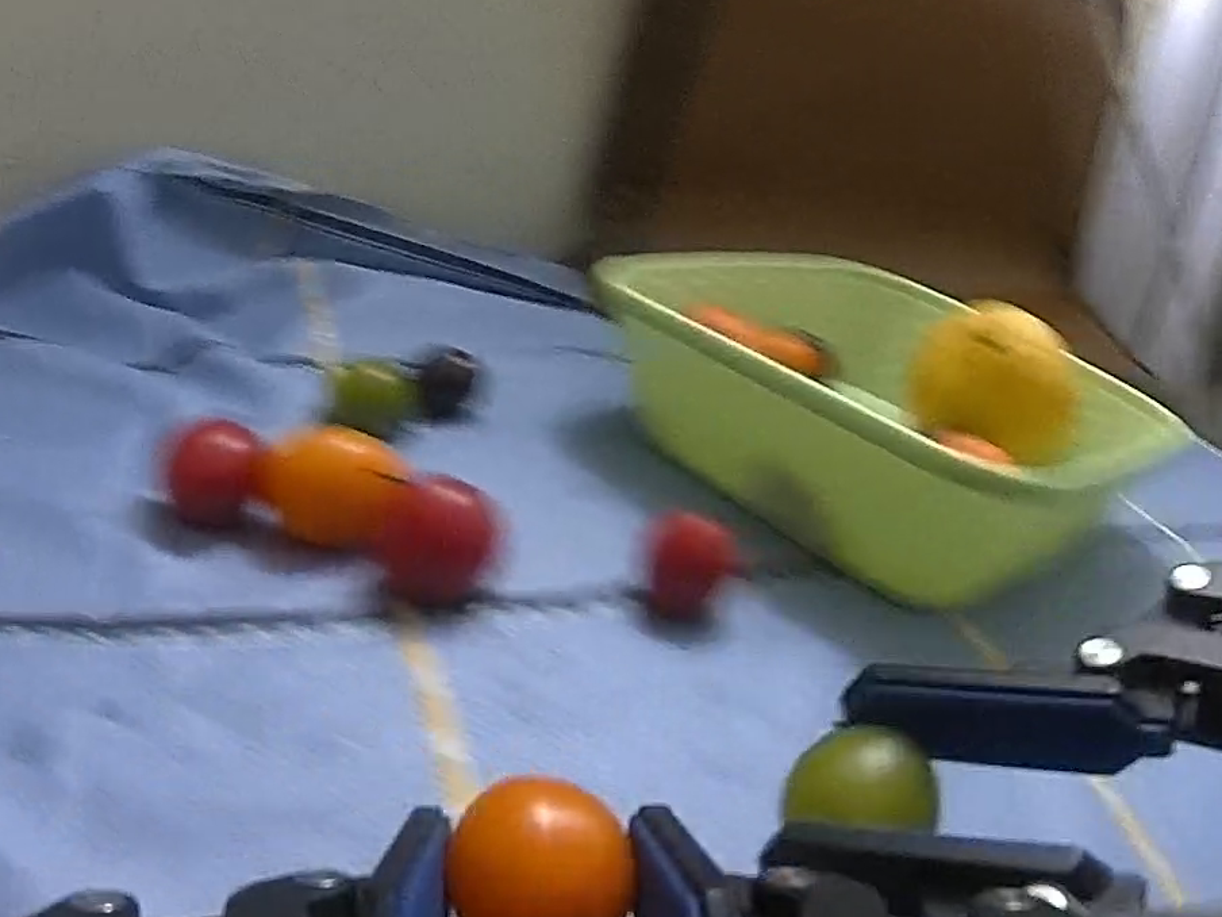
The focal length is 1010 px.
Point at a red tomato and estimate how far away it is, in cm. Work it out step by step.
Position in the image: (691, 556)
Opposite edges: (679, 625), (699, 515)
Size in the image = sqrt((699 - 679)^2 + (625 - 515)^2) = 112 px
Actual size: about 2.7 cm
Depth = focal length * actual size / size in the image = 1010 * 2.7 / 112 = 24.3 cm
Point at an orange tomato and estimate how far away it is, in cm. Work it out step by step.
Position in the image: (541, 864)
Opposite edges: (450, 842), (633, 906)
Size in the image = sqrt((633 - 450)^2 + (906 - 842)^2) = 194 px
Actual size: about 2.7 cm
Depth = focal length * actual size / size in the image = 1010 * 2.7 / 194 = 14.1 cm
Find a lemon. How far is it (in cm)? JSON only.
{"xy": [994, 380], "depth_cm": 31.2}
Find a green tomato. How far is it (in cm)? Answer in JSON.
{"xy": [863, 779], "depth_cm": 14.7}
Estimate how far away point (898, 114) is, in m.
0.483
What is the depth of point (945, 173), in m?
0.517
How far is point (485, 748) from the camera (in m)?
0.198
